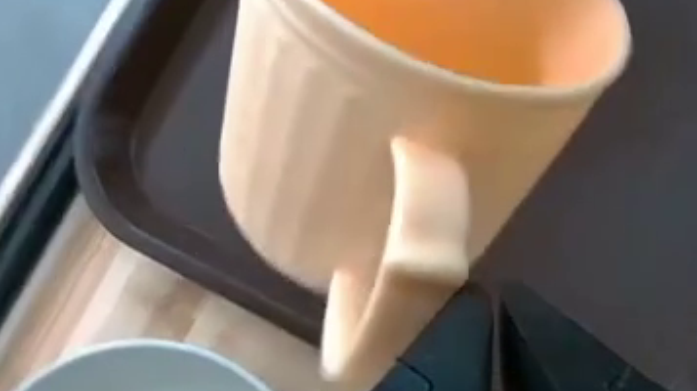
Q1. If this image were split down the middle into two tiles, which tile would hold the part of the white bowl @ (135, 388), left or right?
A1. left

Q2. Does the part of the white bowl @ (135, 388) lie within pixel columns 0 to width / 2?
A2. yes

